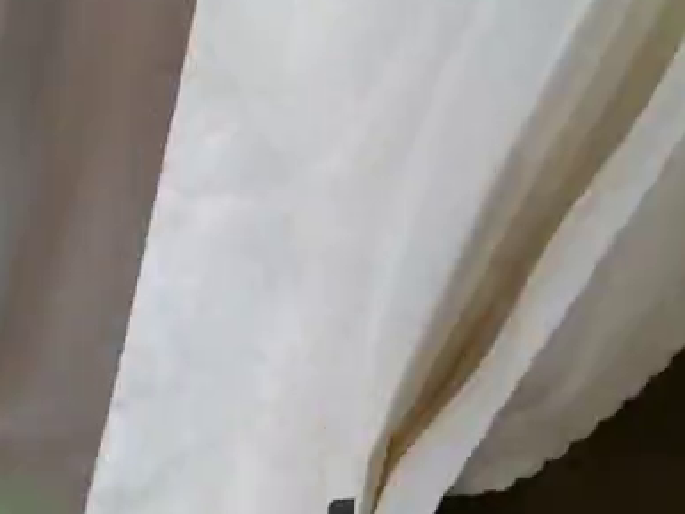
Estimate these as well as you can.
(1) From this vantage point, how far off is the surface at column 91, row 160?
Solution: 51.5 centimeters
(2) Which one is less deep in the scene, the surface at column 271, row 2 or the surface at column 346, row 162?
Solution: the surface at column 346, row 162
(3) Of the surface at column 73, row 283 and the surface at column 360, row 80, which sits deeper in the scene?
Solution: the surface at column 73, row 283
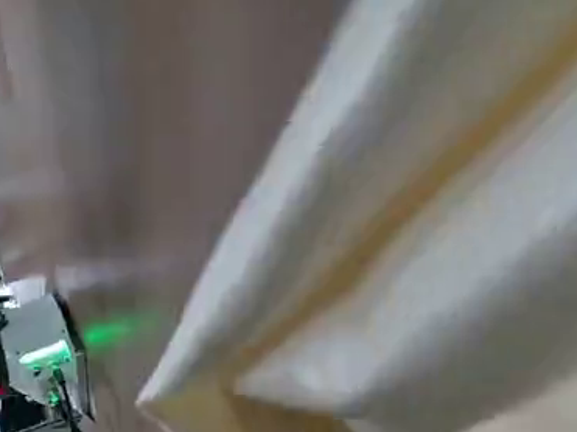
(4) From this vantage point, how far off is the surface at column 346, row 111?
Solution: 17.0 centimeters
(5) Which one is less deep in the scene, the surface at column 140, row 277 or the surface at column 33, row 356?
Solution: the surface at column 140, row 277
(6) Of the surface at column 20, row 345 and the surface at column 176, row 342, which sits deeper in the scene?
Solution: the surface at column 20, row 345
